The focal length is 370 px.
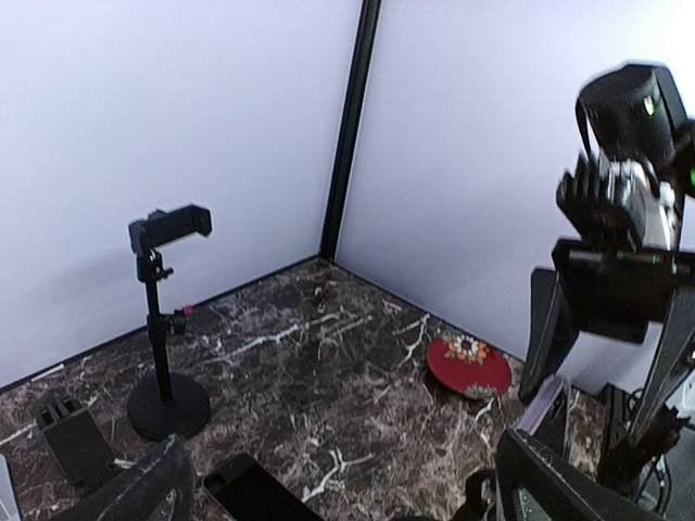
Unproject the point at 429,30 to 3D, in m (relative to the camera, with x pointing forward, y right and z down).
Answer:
(0.636, 0.183, -0.464)

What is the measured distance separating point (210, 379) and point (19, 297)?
304 mm

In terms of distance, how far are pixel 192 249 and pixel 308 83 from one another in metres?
0.387

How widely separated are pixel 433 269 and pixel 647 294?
0.634m

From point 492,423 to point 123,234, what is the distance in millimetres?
622

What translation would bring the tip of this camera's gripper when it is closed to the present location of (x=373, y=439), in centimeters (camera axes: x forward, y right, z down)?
(35.8, 4.3, 17.8)

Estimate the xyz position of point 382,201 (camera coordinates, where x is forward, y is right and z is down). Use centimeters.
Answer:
(82.2, 9.9, -13.5)

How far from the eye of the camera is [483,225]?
2.269 feet

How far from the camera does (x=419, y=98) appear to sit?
0.697 metres

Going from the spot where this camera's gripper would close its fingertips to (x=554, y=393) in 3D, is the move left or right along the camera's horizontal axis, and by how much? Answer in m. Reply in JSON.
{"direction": "right", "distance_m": 0.115}

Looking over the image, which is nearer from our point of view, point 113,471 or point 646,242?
point 646,242

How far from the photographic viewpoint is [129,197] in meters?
0.482

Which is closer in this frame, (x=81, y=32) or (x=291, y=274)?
(x=81, y=32)

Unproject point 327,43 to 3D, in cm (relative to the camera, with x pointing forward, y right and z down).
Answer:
(66.5, -2.2, -44.0)

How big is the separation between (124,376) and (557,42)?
88.1 cm

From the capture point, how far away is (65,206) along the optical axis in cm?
40.3

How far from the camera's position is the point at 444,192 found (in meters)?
0.724

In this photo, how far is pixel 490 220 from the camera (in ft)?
2.232

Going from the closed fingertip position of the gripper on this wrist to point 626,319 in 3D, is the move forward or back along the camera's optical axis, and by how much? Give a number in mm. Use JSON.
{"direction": "forward", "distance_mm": 93}

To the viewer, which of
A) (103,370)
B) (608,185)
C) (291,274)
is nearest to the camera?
(608,185)

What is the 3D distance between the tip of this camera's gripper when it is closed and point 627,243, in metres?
0.186

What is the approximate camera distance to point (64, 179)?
388 millimetres

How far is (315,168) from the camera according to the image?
0.801 m

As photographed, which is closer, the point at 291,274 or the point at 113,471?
the point at 113,471

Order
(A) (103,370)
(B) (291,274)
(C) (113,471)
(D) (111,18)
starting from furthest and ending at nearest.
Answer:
1. (B) (291,274)
2. (A) (103,370)
3. (D) (111,18)
4. (C) (113,471)

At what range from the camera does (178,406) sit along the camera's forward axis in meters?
0.420

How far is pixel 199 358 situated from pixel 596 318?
51.1cm
